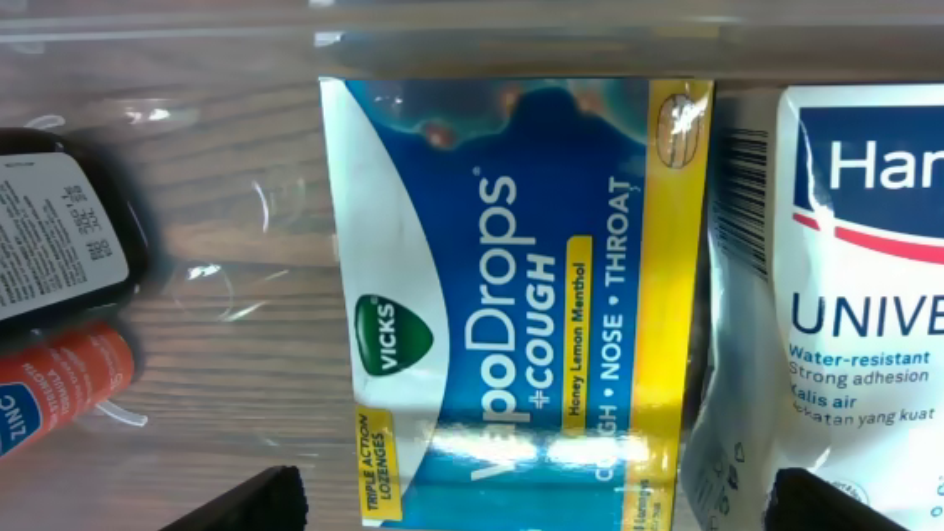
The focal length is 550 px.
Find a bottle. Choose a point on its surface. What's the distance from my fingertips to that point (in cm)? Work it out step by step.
Where the fingertips would meet: at (527, 498), depth ≈ 9.5 cm
Bottle: at (72, 258), depth ≈ 14.1 cm
Forward = object depth − fingertip depth = 14.1 − 9.5 = 4.6 cm
Right of the fingertips ≈ -11.9 cm
Down from the fingertips ≈ -4.5 cm
Straight-line distance = √(forward² + right² + down²) = √(4.6² + (-11.9)² + (-4.5)²) = 13.5 cm
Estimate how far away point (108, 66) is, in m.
0.148
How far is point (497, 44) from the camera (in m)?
0.136
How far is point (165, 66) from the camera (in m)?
0.147
